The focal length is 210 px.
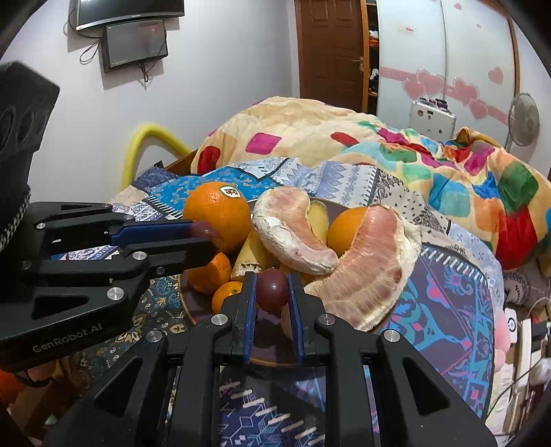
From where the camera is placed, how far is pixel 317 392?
10.7 centimetres

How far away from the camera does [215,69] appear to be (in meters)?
1.26

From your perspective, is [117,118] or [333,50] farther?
[333,50]

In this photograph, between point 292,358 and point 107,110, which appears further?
point 107,110

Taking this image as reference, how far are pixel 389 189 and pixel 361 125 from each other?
46.3cm

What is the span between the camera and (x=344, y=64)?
1.78 m

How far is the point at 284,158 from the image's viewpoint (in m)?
0.48

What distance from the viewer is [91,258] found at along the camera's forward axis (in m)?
0.21

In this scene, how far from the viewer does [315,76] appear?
6.768 ft

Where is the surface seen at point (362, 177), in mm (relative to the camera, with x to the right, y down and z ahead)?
(173, -95, 364)

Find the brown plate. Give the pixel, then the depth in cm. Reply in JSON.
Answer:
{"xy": [188, 306], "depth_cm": 14.4}

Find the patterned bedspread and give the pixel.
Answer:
(458, 309)

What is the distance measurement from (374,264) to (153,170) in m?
0.68

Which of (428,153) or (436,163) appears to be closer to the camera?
(436,163)

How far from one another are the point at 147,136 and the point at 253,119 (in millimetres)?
805

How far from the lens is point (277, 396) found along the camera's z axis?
107mm

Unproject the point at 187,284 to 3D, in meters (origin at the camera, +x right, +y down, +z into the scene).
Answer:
(-0.068, 0.047, 0.164)

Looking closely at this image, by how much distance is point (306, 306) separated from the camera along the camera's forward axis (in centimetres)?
8.8

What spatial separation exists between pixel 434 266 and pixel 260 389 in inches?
7.90
